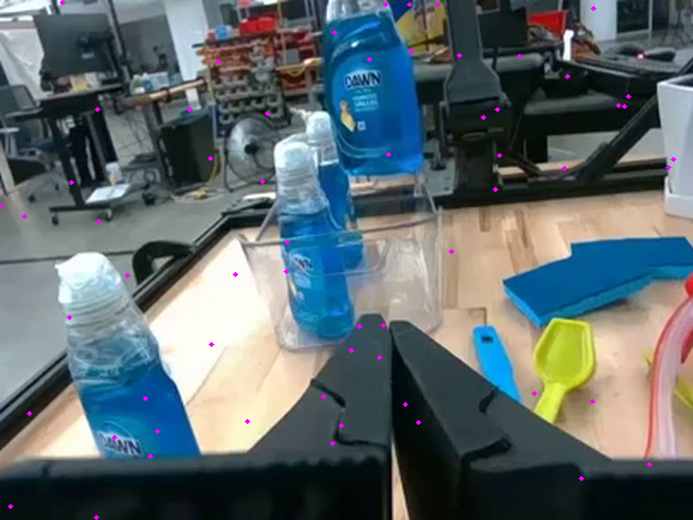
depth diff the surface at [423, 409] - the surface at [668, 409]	-0.221 m
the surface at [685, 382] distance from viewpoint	0.330 m
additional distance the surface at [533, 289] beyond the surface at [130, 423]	0.201 m
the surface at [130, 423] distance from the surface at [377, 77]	0.291 m
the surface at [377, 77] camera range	0.413 m
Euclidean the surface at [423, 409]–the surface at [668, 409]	0.280 m
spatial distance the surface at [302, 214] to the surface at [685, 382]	0.270 m
